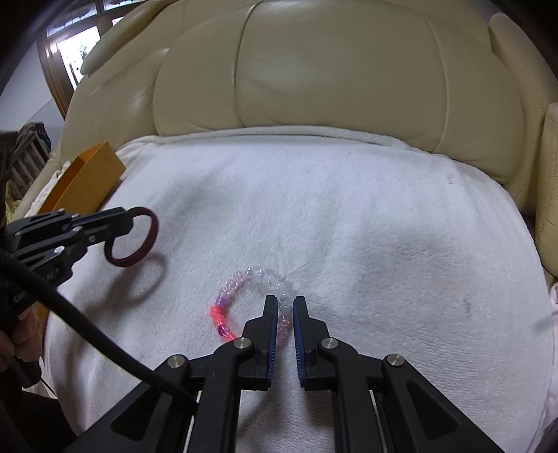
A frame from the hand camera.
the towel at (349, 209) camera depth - 162 mm
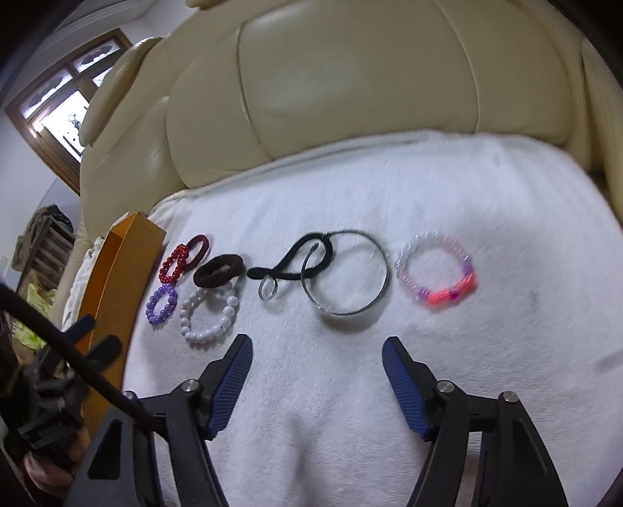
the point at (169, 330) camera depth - 213 mm
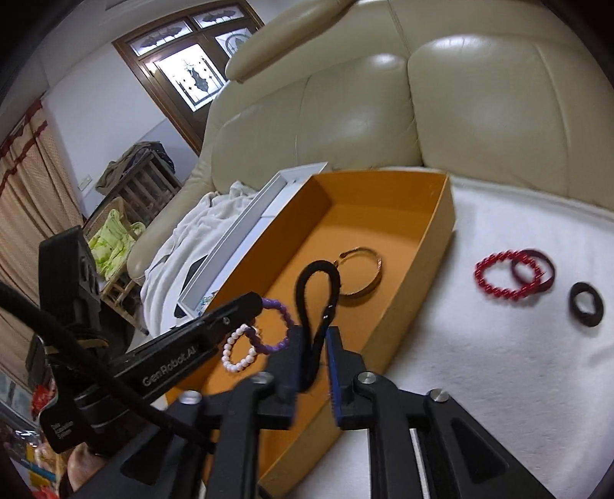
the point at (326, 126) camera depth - 387 mm
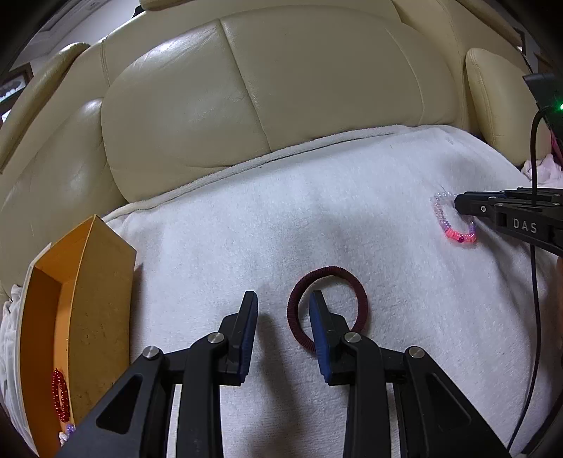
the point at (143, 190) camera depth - 261 mm
